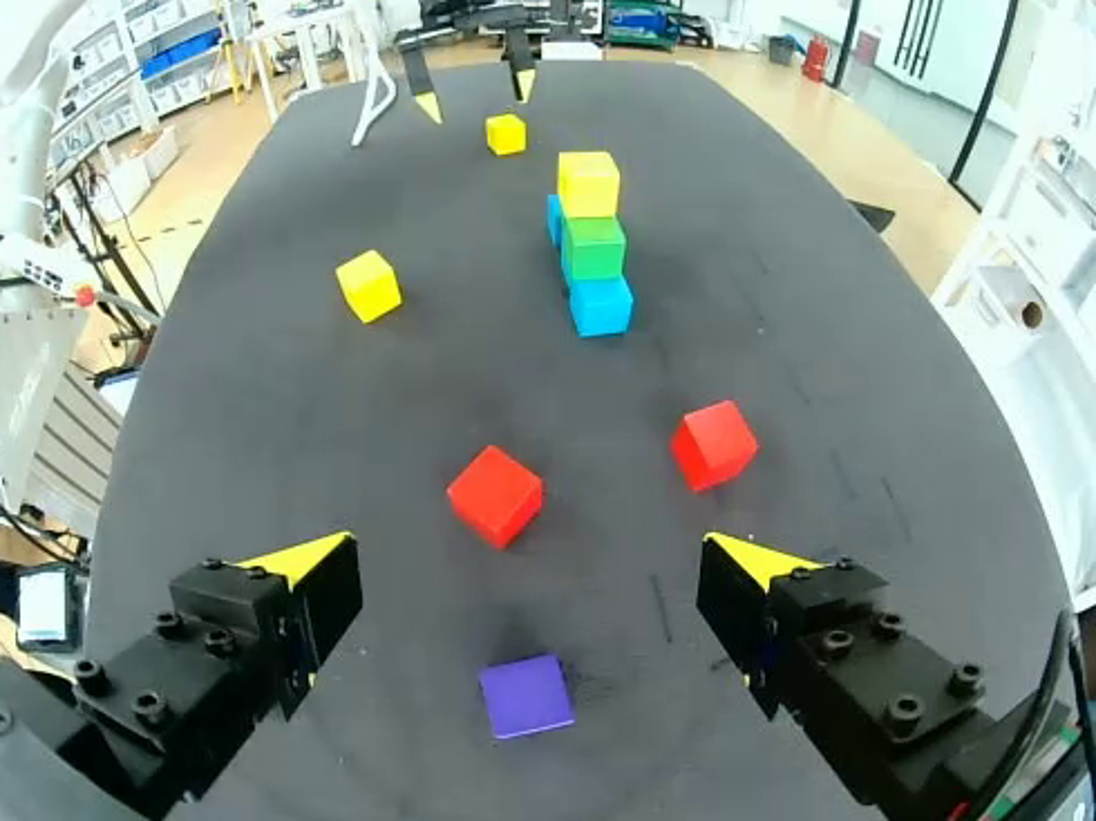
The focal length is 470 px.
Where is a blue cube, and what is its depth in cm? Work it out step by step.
Pixel: (600, 300)
Edge pixels: (571, 309), (631, 305)
Apparent size = √((631 − 571)² + (309 − 305)²) = 60 px
Physical size ≈ 3.6 cm
Distance = focal length × physical size ÷ apparent size = 470 × 3.6 ÷ 60 = 28.2 cm
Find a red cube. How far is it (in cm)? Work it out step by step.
Pixel: (495, 493)
Edge pixels: (470, 527), (520, 466)
Apparent size = √((520 − 470)² + (527 − 466)²) = 79 px
Physical size ≈ 3.4 cm
Distance = focal length × physical size ÷ apparent size = 470 × 3.4 ÷ 79 = 20.2 cm
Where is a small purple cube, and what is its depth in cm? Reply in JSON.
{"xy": [524, 692], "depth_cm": 14.7}
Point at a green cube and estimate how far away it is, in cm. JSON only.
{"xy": [593, 240], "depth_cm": 25.6}
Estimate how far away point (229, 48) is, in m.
2.54
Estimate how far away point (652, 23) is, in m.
3.13
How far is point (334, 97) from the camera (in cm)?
57.0
